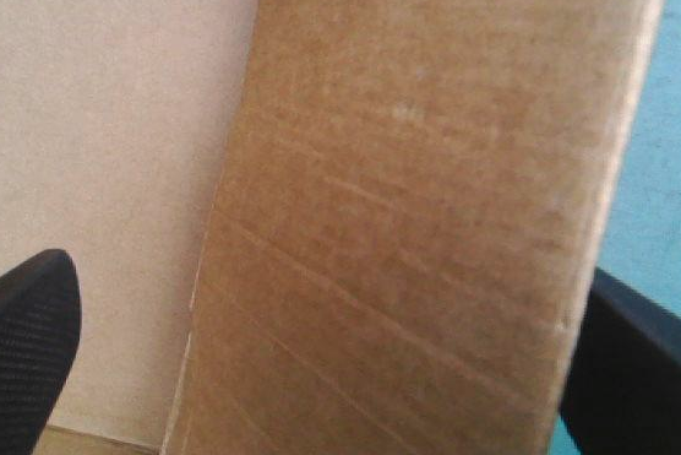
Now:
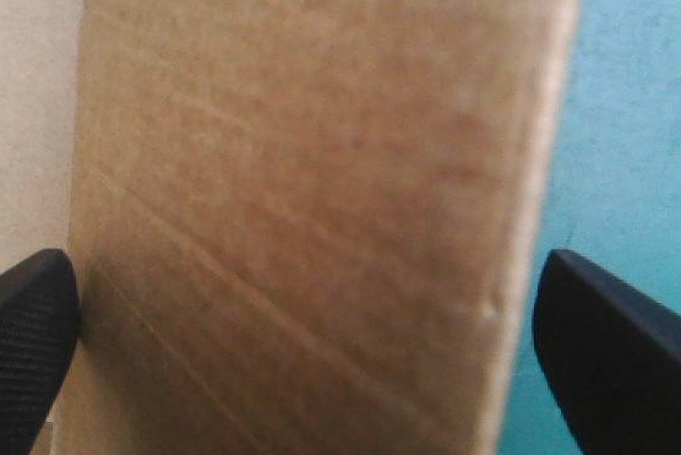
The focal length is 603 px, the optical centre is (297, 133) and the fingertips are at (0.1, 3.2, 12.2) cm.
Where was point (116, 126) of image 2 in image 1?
[264, 195]
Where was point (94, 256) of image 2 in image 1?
[229, 292]
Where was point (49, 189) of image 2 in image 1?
[185, 239]
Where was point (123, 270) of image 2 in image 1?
[260, 303]
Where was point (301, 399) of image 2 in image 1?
[421, 389]
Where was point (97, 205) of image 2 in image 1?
[236, 252]
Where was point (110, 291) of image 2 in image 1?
[245, 319]
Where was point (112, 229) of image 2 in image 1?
[250, 271]
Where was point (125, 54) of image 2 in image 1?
[280, 143]
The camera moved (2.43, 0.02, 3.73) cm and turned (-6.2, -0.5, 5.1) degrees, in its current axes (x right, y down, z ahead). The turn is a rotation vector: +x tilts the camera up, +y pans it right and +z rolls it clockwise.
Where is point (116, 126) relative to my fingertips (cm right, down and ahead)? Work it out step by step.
Match in image 1: (264, 195)
Lens distortion: small
With the camera's turn undone = (264, 195) rotated by (6.2, 0.5, -5.1) degrees = (272, 132)
Parallax in x = 272 - 116 = 156 px
Pixels from centre = 272 - 297 = -25 px
Depth = (focal length × move right - pixels from centre × move ahead) / parallax = (603 × 2.43 - (-25) × 3.73) / 156 = (1465.29 - (-93.25)) / 156 = 1558.54 / 156 = 10.0 cm
Right of the camera = (x - centre x) × depth / focal length = (116 - 297) × 10.0 / 603 = -3.0 cm
Down from the camera = (y - centre y) × depth / focal length = (126 - 133) × 10.0 / 603 = -0.1 cm
From the fingertips = (right, down, depth) - fingertips = (-3.0, -0.1, 10.0) - (0.1, 3.2, 12.2) = (-3.1, -3.3, -2.2) cm
Between the fingers? no
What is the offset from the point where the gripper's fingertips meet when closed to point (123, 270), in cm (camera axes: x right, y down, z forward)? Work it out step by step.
Match in image 1: (260, 303)
Lens distortion: small
With the camera's turn undone = (260, 303) rotated by (6.2, 0.5, -5.1) degrees = (278, 237)
Parallax in x = 278 - 123 = 155 px
Pixels from centre = 278 - 297 = -19 px
Depth = (focal length × move right - pixels from centre × move ahead) / parallax = (603 × 2.43 - (-19) × 3.73) / 155 = (1465.29 - (-70.87)) / 155 = 1536.16 / 155 = 9.9 cm
Right of the camera = (x - centre x) × depth / focal length = (123 - 297) × 9.9 / 603 = -2.9 cm
Down from the camera = (y - centre y) × depth / focal length = (270 - 133) × 9.9 / 603 = 2.2 cm
From the fingertips = (right, down, depth) - fingertips = (-2.9, 2.2, 9.9) - (0.1, 3.2, 12.2) = (-3.0, -1.0, -2.3) cm
Between the fingers? maybe
